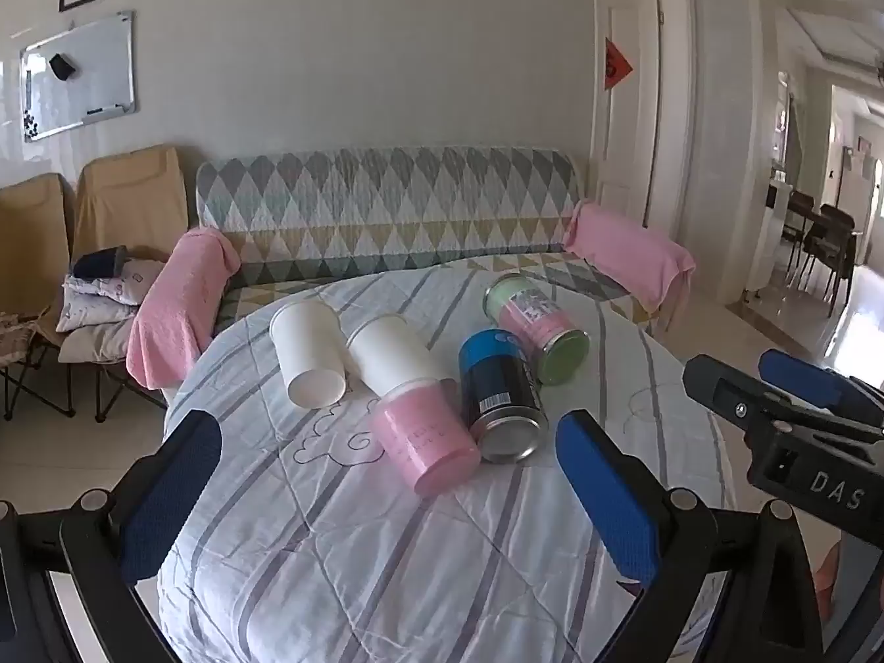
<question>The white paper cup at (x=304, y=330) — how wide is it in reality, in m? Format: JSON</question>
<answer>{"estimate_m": 0.058}</answer>
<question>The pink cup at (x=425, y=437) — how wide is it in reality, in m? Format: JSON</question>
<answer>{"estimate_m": 0.056}</answer>
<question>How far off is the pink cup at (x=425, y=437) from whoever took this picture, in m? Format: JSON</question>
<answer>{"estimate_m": 0.259}</answer>
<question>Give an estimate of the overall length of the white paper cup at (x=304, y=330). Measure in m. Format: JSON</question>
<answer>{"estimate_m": 0.106}</answer>
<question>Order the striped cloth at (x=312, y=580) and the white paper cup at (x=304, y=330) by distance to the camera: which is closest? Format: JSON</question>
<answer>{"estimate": "striped cloth"}</answer>
